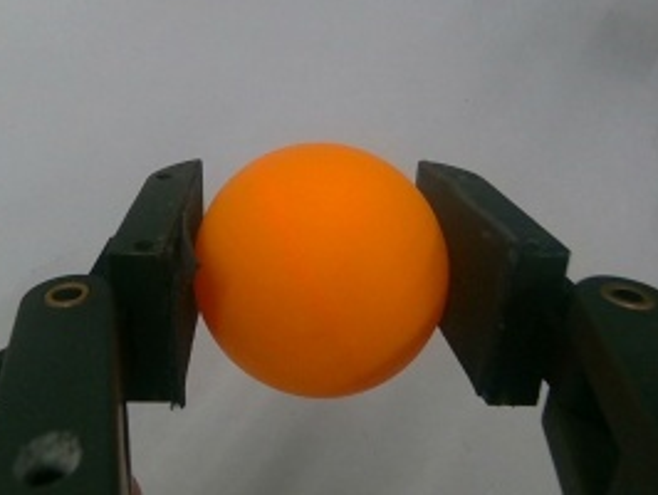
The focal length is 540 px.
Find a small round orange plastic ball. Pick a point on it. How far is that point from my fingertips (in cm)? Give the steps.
Where the fingertips would meet: pixel (302, 207), depth ≈ 11.2 cm
Small round orange plastic ball: pixel (322, 288), depth ≈ 7.8 cm
Ahead = object depth - fingertip depth = 7.8 - 11.2 = -3.4 cm
Right of the fingertips ≈ 0.0 cm
Down from the fingertips ≈ 1.1 cm
Total distance = sqrt(ahead^2 + right^2 + down^2) = sqrt((-3.4)^2 + 0.0^2 + 1.1^2) = 3.6 cm
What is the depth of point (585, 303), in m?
0.068
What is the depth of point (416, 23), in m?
0.244
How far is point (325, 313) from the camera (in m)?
0.078
